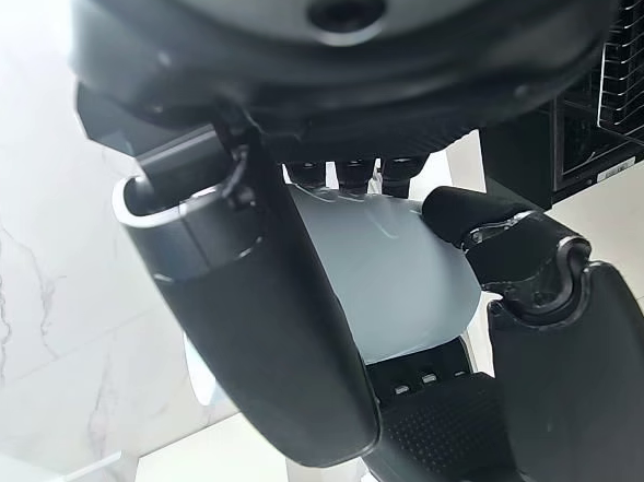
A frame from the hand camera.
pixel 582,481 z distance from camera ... 10 centimeters
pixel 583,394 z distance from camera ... 9 centimeters
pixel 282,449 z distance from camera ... 8 centimeters
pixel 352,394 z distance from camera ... 8 centimeters
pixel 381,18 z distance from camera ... 4 centimeters
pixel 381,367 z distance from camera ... 18 centimeters
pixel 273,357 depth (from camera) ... 7 centimeters
